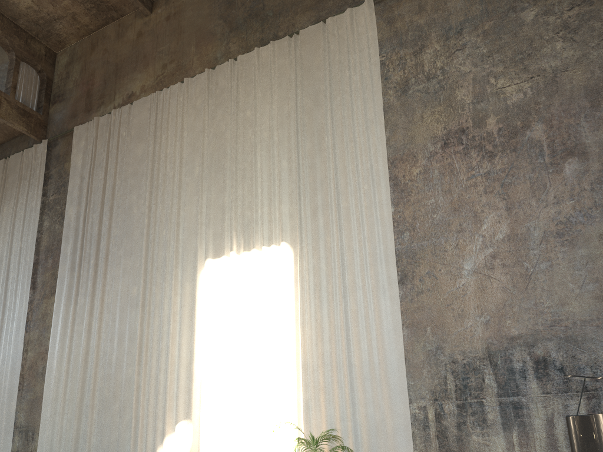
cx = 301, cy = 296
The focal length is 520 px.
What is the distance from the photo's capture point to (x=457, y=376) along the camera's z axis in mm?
7100

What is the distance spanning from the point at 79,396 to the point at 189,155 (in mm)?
5260

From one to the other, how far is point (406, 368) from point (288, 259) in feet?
8.85

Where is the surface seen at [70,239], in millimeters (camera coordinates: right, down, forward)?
(-5151, -1254, 11562)

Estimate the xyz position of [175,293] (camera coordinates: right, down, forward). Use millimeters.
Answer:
(-2361, -48, 9717)

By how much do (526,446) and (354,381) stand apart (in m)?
2.43

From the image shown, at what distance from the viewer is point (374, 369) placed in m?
7.51

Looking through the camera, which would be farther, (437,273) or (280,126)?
(280,126)

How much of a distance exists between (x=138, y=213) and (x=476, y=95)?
6794mm

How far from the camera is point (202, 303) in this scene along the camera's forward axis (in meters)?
9.42

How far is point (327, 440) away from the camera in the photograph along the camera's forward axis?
7.58 metres

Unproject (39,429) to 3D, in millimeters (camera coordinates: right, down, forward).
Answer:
(-5493, 2807, 10836)

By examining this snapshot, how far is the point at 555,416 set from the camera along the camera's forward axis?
644cm

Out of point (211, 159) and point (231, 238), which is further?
point (211, 159)

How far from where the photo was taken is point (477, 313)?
7173mm

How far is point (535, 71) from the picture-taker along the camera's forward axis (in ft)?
25.0

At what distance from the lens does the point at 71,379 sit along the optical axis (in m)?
10.4

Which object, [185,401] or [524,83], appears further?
[185,401]

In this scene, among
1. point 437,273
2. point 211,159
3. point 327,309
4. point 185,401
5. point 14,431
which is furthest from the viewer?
point 14,431

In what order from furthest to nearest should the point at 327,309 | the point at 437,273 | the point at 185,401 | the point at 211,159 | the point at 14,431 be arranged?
the point at 14,431 → the point at 211,159 → the point at 185,401 → the point at 327,309 → the point at 437,273

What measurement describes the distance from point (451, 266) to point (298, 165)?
129 inches

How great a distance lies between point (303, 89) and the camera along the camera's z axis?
941cm

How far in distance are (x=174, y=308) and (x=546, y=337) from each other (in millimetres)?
6263
